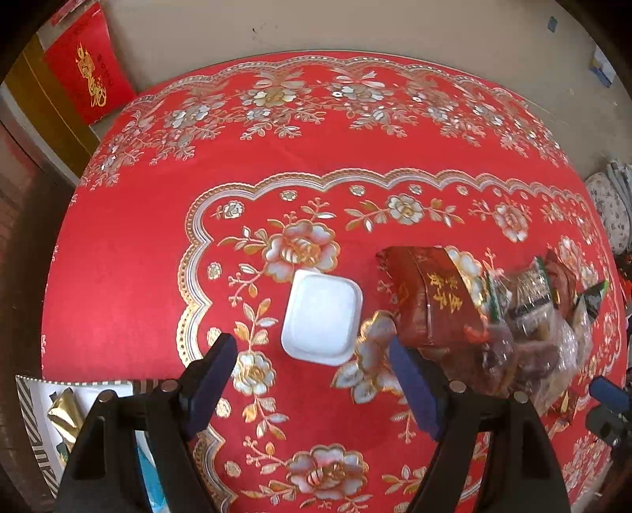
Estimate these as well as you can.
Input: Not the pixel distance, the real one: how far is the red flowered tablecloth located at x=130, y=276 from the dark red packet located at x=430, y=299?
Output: 21 cm
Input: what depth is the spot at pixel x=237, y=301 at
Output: 15 cm
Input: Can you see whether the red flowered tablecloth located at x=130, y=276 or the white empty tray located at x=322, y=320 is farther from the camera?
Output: the red flowered tablecloth
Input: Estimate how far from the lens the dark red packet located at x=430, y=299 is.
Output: 11 cm
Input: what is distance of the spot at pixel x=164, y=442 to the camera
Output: 4 cm
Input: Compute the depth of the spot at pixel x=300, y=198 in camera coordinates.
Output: 17 cm
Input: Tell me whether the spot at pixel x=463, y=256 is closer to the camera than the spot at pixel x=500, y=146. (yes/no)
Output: yes
